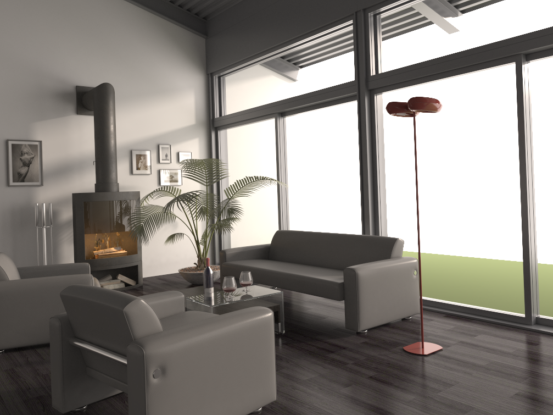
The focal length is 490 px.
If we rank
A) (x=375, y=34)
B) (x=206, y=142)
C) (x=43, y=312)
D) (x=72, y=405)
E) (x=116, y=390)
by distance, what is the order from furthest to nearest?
1. (x=206, y=142)
2. (x=375, y=34)
3. (x=43, y=312)
4. (x=116, y=390)
5. (x=72, y=405)

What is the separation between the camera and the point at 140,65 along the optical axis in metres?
6.99

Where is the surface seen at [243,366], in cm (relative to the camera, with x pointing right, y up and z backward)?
(-17, -80, -250)

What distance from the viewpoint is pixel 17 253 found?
19.8 feet

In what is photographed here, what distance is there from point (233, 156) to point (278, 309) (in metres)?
4.38

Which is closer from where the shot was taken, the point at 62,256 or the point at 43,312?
the point at 43,312

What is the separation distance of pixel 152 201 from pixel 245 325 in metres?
4.95

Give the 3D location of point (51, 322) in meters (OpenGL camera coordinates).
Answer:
(-1.22, -0.63, -2.67)

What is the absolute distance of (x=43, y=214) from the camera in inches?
229

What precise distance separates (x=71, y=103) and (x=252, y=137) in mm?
2956

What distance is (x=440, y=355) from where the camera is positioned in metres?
3.41

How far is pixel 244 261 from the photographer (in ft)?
17.5

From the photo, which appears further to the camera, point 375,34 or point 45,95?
point 45,95

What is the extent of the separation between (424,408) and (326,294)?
1.55 metres

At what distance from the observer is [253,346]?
2551 millimetres

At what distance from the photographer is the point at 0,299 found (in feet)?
12.3

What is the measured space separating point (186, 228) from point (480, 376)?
522 centimetres

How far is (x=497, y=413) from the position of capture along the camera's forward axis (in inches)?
99.6

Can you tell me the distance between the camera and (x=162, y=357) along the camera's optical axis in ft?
7.03

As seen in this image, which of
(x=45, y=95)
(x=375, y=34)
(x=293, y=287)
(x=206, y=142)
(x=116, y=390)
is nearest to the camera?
(x=116, y=390)

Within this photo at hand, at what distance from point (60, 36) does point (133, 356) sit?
18.2 feet

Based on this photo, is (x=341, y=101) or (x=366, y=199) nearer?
(x=366, y=199)

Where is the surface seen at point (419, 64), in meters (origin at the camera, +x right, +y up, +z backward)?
(1.37, 1.37, -4.61)
